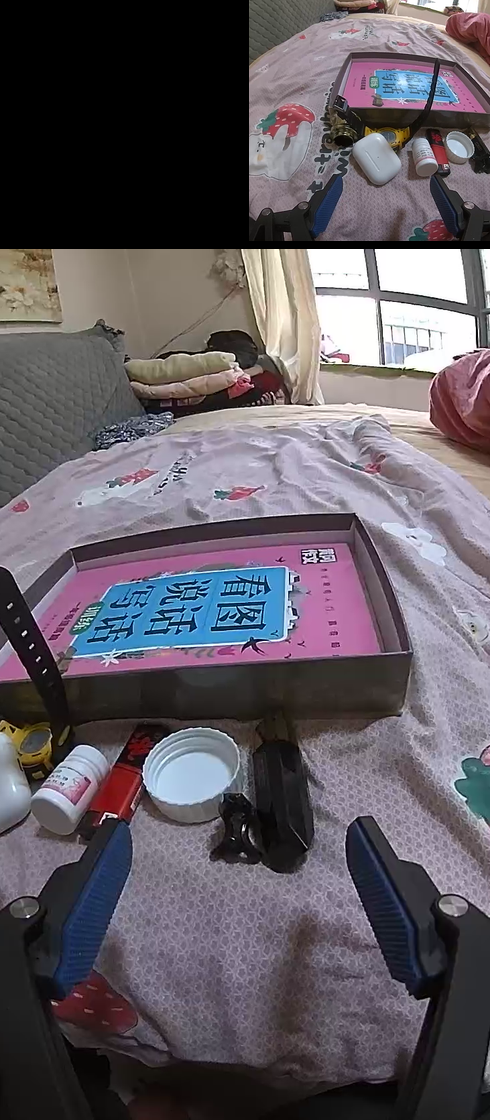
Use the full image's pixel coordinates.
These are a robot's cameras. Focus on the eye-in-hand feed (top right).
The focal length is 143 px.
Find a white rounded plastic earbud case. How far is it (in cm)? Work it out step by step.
Pixel: (376, 159)
Opposite edges: (363, 138), (391, 179)
Apparent size = sqrt((391 - 363)**2 + (179 - 138)**2) = 50 px
Real size ~ 5.9 cm
Depth = focal length * real size / apparent size = 143 * 5.9 / 50 = 16.9 cm
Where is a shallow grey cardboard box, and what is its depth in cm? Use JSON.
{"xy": [459, 118], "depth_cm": 20.4}
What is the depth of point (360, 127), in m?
0.18
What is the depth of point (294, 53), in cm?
35.1
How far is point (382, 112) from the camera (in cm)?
18.5
